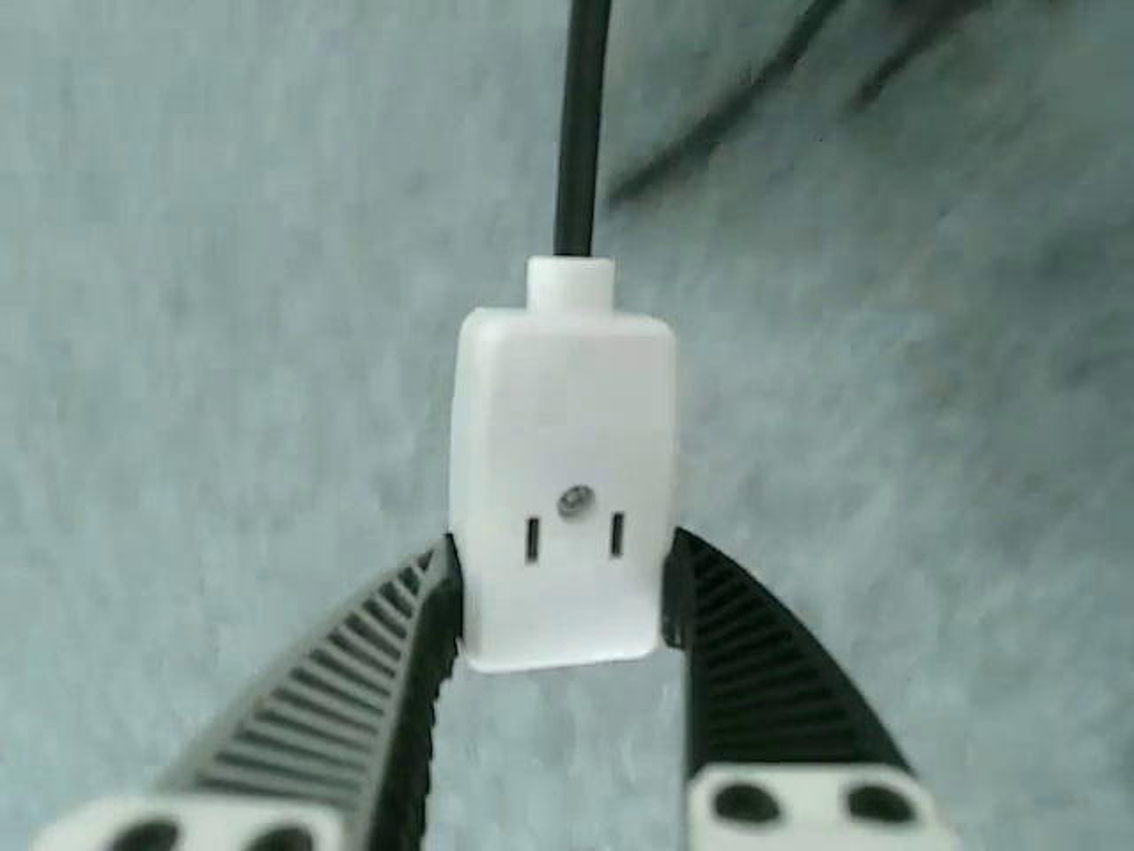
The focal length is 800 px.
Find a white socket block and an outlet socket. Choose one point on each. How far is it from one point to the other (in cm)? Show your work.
White socket block: at (567, 444), depth ≈ 11.7 cm
Outlet socket: at (567, 481), depth ≈ 11.8 cm
Difference in the image plane ≈ 0.6 cm
Depth difference = 11.8 - 11.7 = 0.1 cm
Total distance = √(difference in the image plane² + depth difference²) = √(0.6² + 0.1²) = 0.6 cm
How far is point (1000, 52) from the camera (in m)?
0.20
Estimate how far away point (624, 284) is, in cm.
23.2
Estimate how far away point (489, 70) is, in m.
0.23
